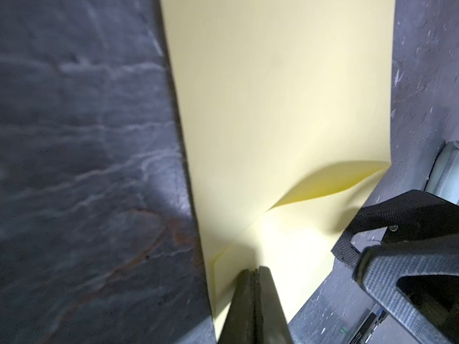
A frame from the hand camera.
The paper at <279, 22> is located 8.9 centimetres from the end effector's fingertips.
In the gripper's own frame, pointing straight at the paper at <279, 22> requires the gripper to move up.
